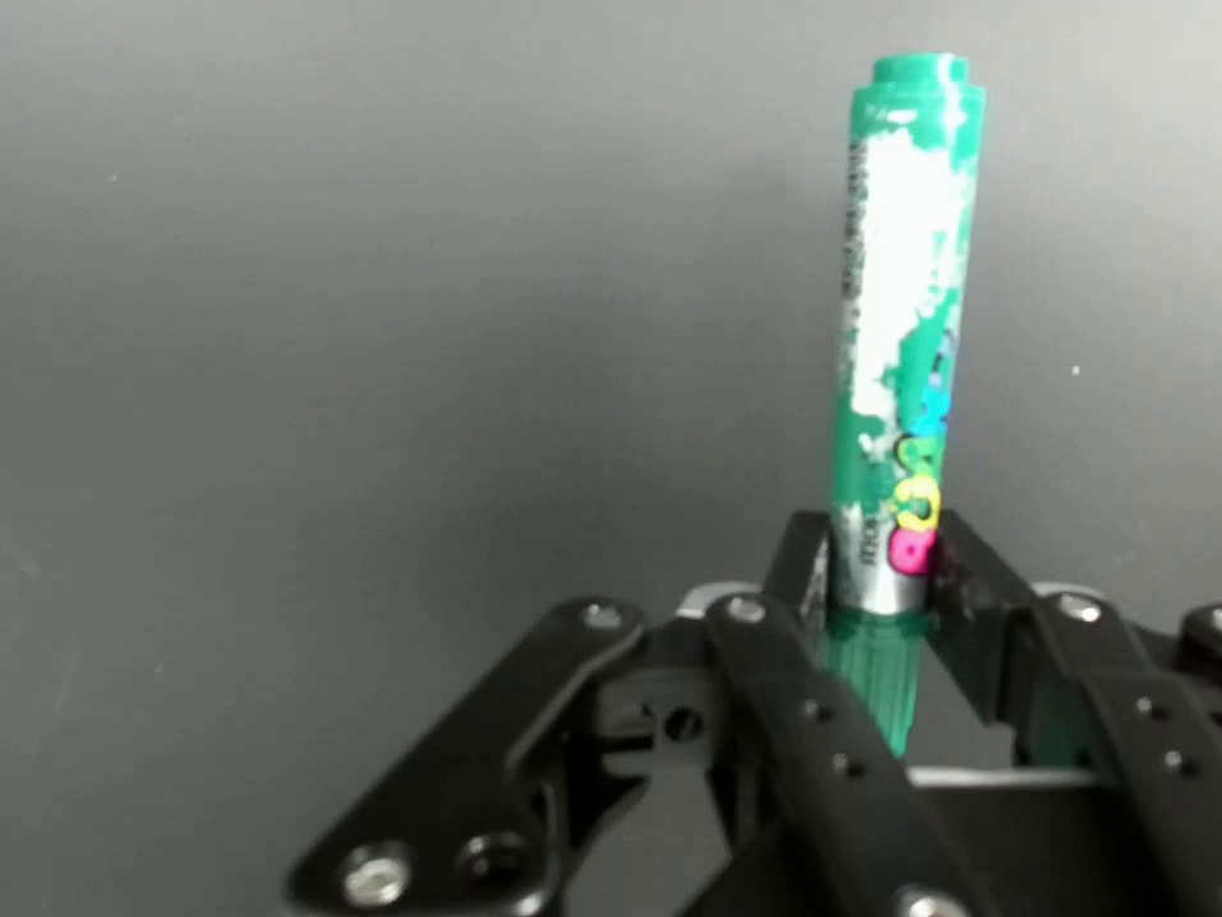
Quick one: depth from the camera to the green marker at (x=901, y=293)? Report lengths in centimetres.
13.9
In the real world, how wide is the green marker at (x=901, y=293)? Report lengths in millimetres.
17
